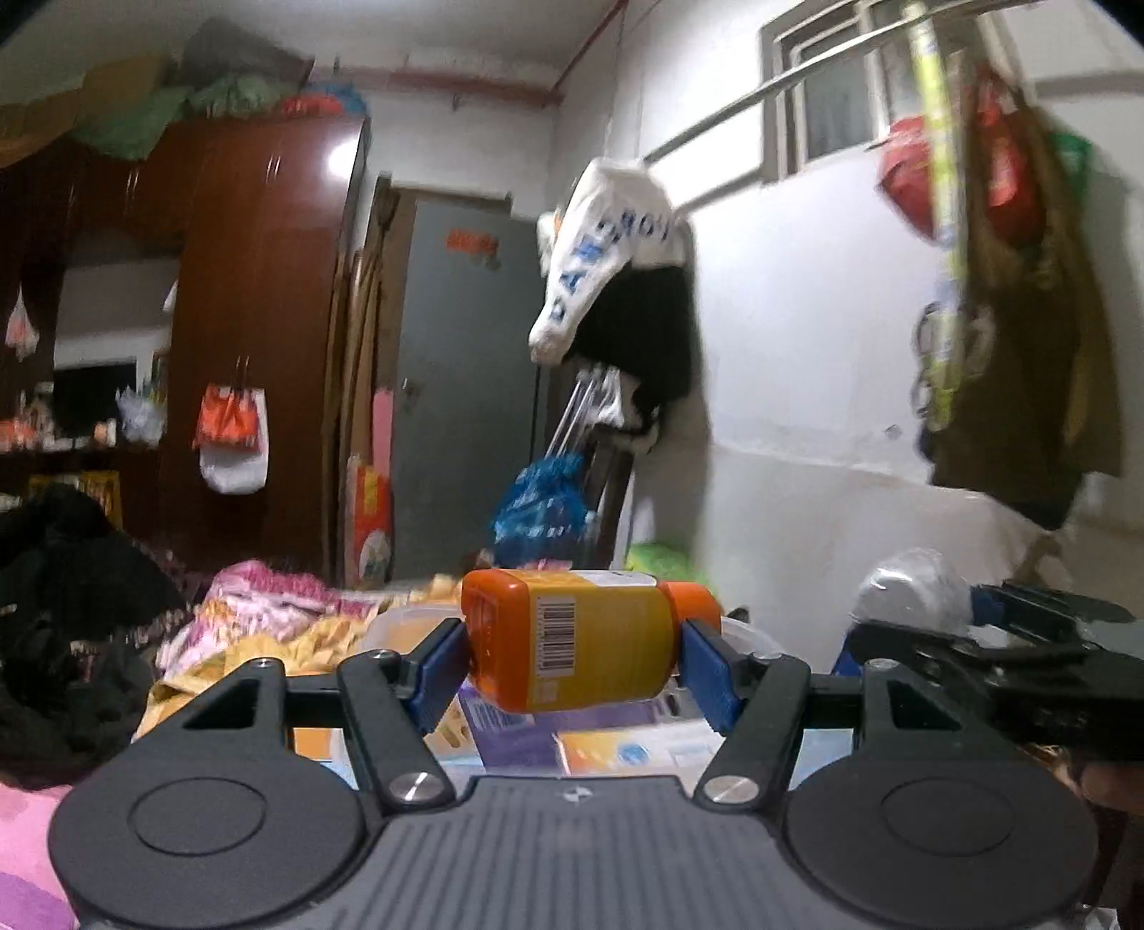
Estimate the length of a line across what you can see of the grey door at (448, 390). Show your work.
Physical span: about 72.7 cm
Edges: (395, 388), (535, 394)
Span in the image = sqrt((535 - 395)^2 + (394 - 388)^2) = 140 px
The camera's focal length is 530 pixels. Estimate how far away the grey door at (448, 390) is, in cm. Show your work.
Distance from the camera = focal length * physical span / span in the image = 530 * 72.7 / 140 = 275.2 cm
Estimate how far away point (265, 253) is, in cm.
185.1
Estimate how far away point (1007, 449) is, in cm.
45.6
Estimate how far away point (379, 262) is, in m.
2.45
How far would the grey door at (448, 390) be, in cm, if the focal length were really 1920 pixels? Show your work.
Distance from the camera = focal length * physical span / span in the image = 1920 * 72.7 / 140 = 997.0 cm
